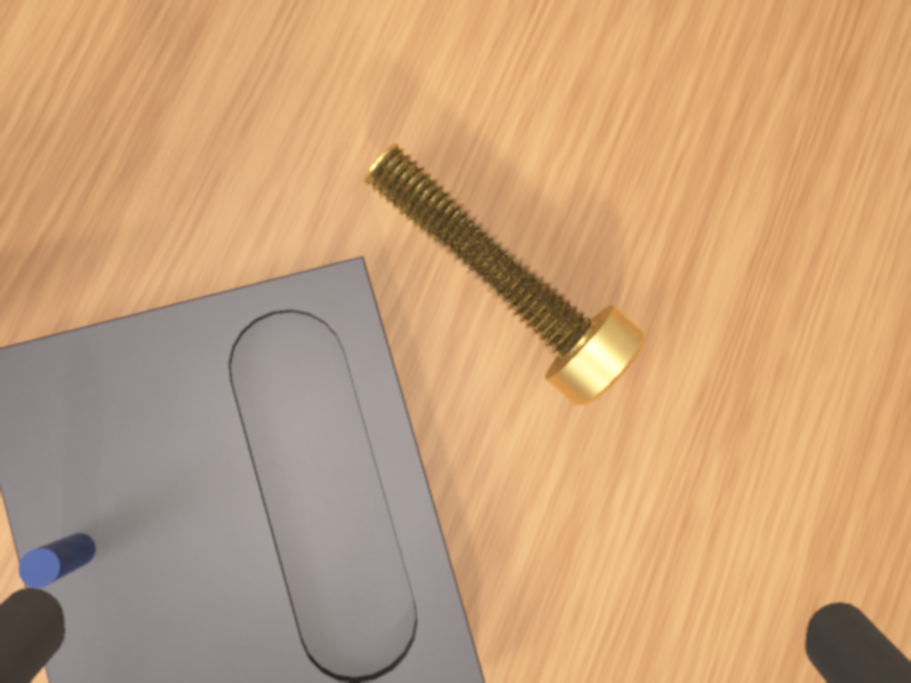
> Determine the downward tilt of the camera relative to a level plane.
79°
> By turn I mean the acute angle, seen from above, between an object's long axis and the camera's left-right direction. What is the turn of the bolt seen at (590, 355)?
41°
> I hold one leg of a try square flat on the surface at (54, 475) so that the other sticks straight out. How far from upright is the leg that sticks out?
0°
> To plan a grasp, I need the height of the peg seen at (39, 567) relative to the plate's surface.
2 cm
